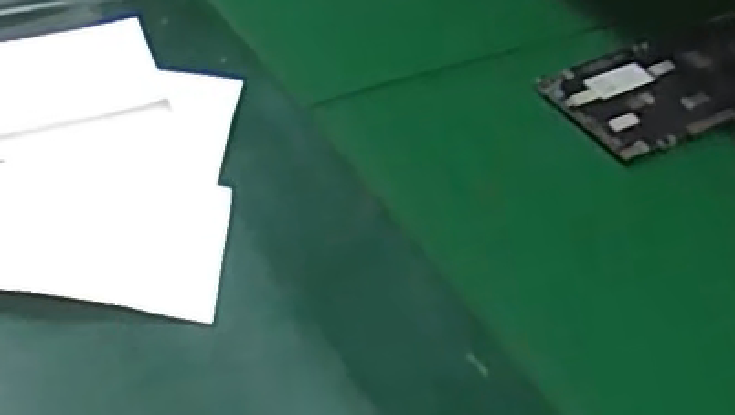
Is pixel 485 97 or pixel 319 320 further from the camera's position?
pixel 485 97

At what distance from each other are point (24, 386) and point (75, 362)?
13mm

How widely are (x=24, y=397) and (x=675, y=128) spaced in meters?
0.221

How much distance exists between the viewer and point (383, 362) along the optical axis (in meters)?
0.256

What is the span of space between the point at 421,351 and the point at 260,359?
0.039 m

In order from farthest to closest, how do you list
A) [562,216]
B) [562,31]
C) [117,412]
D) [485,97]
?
[562,31]
[485,97]
[562,216]
[117,412]

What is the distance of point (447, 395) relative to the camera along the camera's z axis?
25.1cm

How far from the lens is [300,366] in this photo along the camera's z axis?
0.253 m

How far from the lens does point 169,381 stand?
24.6cm

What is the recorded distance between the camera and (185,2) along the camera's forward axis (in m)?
0.352

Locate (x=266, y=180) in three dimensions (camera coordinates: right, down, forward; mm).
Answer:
(-28, -8, 294)

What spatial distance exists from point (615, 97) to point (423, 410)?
15.4 centimetres

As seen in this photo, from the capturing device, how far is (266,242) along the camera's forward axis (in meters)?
0.279

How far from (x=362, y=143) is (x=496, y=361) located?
87 millimetres

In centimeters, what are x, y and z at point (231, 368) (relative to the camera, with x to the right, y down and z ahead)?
(-3.3, 3.9, 25.1)

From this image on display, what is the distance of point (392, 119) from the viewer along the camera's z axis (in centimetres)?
33.0

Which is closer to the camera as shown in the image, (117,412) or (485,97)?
(117,412)

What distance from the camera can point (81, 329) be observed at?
25.2 centimetres

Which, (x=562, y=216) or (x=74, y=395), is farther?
(x=562, y=216)

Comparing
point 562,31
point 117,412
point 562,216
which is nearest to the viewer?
point 117,412

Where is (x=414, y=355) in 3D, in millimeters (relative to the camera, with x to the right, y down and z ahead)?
(11, 36, 258)

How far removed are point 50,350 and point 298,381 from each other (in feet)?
0.196

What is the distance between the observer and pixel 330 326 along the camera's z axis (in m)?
0.262
